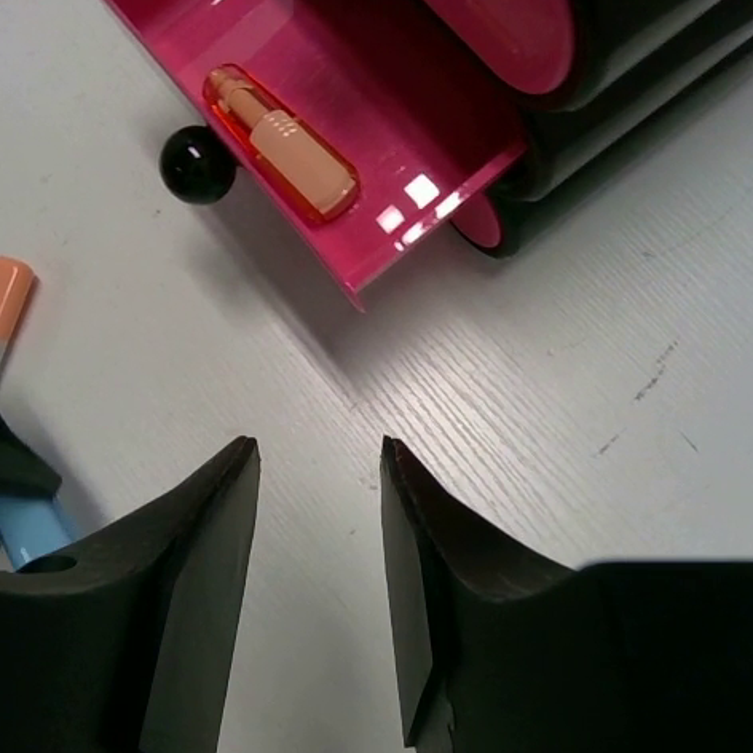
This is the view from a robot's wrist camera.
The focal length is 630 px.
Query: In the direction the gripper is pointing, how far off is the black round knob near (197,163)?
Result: 14.2 cm
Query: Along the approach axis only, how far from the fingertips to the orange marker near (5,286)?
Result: 15.9 cm
